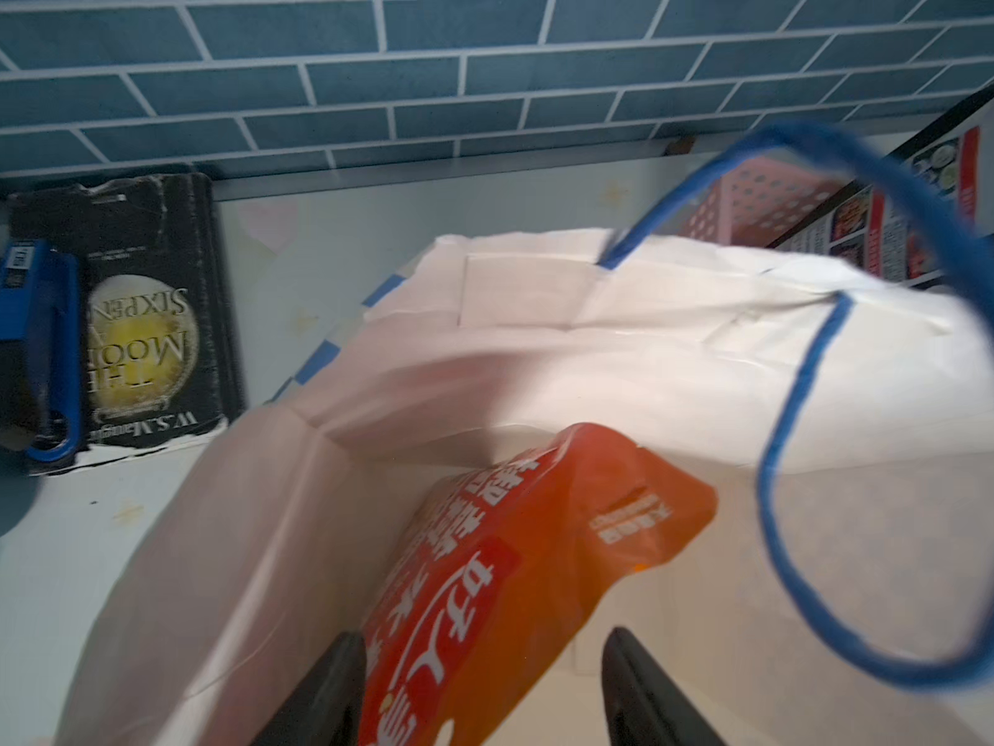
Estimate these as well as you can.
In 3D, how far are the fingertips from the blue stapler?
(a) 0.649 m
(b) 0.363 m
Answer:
b
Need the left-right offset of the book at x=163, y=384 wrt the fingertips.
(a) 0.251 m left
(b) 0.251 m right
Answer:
a
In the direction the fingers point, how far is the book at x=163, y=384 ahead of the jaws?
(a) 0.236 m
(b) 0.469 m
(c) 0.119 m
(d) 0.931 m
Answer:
a
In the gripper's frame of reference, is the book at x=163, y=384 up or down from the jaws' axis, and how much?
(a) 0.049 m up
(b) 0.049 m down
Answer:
b
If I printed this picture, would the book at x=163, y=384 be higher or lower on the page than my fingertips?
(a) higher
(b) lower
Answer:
a
